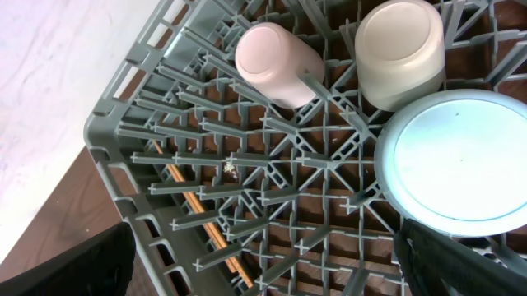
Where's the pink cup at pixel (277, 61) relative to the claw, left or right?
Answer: right
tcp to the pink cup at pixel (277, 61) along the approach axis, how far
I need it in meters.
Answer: 0.174 meters
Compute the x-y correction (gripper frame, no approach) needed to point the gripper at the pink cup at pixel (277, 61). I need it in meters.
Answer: right by 0.013 meters; up by 0.042 meters
